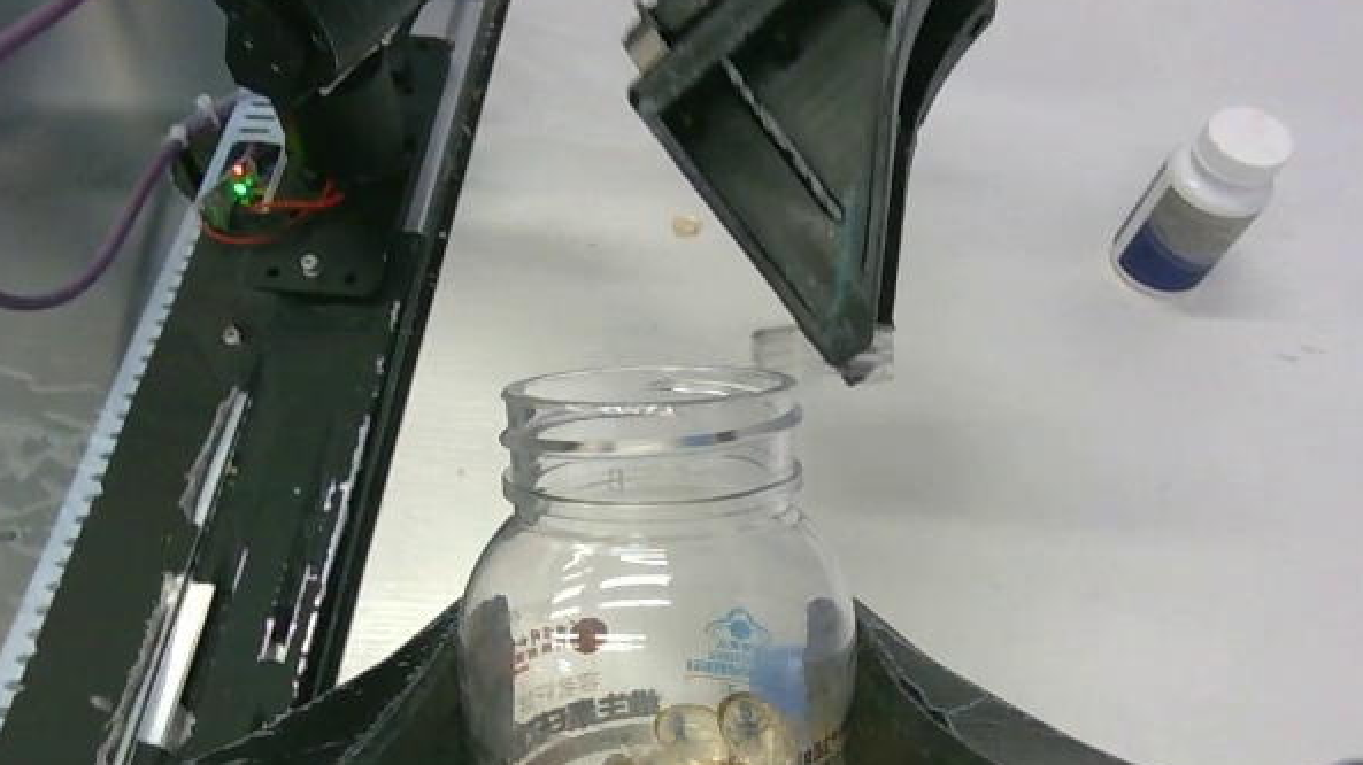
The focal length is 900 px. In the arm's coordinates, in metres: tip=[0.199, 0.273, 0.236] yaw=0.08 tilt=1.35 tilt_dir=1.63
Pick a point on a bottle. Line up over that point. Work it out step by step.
Bottle: at (658, 614)
Going straight down, the gripper lands at: (664, 605)
Error right in the picture ≈ -0.002 m
Error up in the picture ≈ -0.018 m
Picture right, in the arm's axes = (cos(yaw), sin(yaw)) = (cos(0.08), sin(0.08)) = (0.997, 0.080)
Picture up, in the arm's axes = (-sin(yaw), cos(yaw)) = (-0.080, 0.997)
Move = error right × picture right + error up × picture up = -0.002 × (0.997, 0.080) + (-0.018) × (-0.080, 0.997) = (-0.001, -0.018) m
Goal = tip + move = (0.199, 0.273) + (-0.001, -0.018) = (0.198, 0.255) m
Distance to move = √((-0.001)² + (-0.018)²) = 0.018 m
Lined up already (within 0.02 m)? 0.018 < 0.02, so yes
